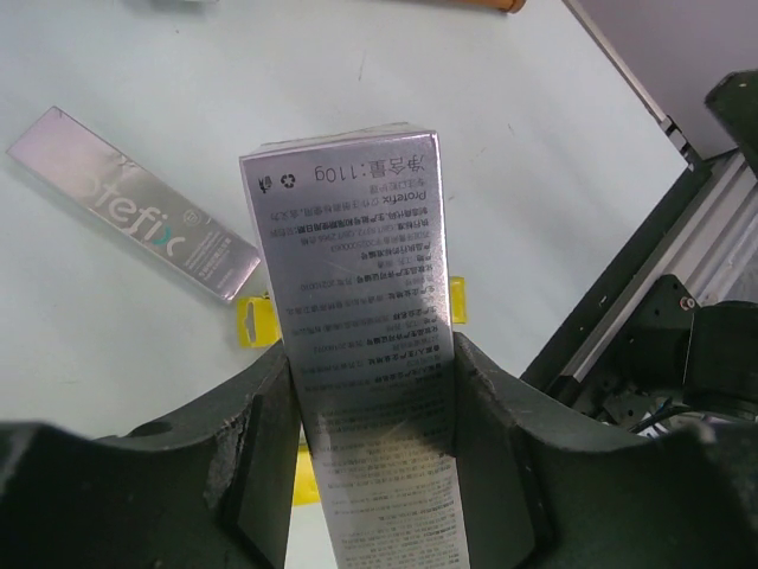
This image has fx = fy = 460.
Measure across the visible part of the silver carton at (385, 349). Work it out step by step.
Actual span: about 4.2 cm
Edge pixels: (289, 357), (453, 344)
Apparent span = sqrt((453 - 289)^2 + (357 - 344)^2) = 165 px
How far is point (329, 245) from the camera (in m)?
0.099
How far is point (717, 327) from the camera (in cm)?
34.8
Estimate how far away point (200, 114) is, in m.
0.365
